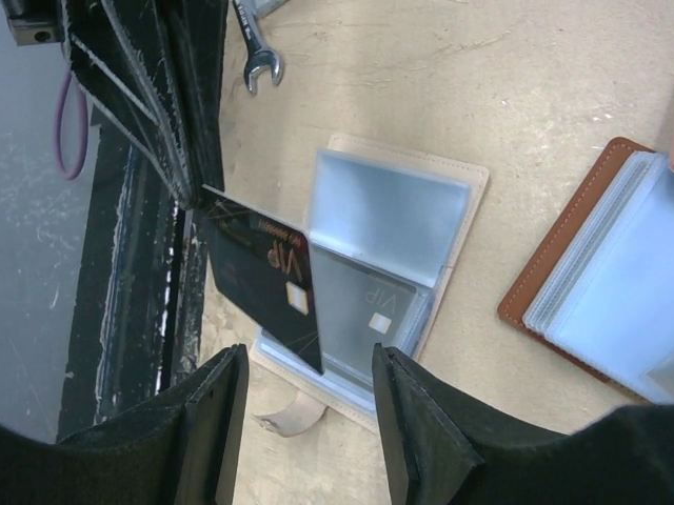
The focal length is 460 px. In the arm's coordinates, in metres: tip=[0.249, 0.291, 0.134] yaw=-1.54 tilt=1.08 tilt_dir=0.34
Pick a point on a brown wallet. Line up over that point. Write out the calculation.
Brown wallet: pixel (622, 147)
Where the gripper would land: (325, 370)
Error right in the image ~ 0.110 m
Error up in the image ~ 0.103 m
Image right, in the arm's axes = (cos(yaw), sin(yaw)) = (cos(-1.54), sin(-1.54)) = (0.031, -1.000)
Image up, in the arm's axes = (-sin(yaw), cos(yaw)) = (1.000, 0.031)
Move = error right * image right + error up * image up = 0.110 * (0.031, -1.000) + 0.103 * (1.000, 0.031) = (0.106, -0.107) m
Goal = tip + move = (0.249, 0.291) + (0.106, -0.107) = (0.355, 0.184) m
Length of the move = sqrt(0.106**2 + (-0.107)**2) = 0.151 m
Lined up to begin with (within 0.02 m)? 0.151 >= 0.02, so no
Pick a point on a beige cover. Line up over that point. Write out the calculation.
Beige cover: pixel (294, 420)
Where the gripper would land: (325, 370)
Error right in the image ~ -0.077 m
Error up in the image ~ -0.027 m
Image right, in the arm's axes = (cos(yaw), sin(yaw)) = (cos(-1.54), sin(-1.54)) = (0.031, -1.000)
Image up, in the arm's axes = (-sin(yaw), cos(yaw)) = (1.000, 0.031)
Move = error right * image right + error up * image up = -0.077 * (0.031, -1.000) + (-0.027) * (1.000, 0.031) = (-0.029, 0.076) m
Goal = tip + move = (0.249, 0.291) + (-0.029, 0.076) = (0.220, 0.367) m
Length of the move = sqrt((-0.029)**2 + 0.076**2) = 0.081 m
Lined up to begin with (within 0.02 m)? 0.081 >= 0.02, so no
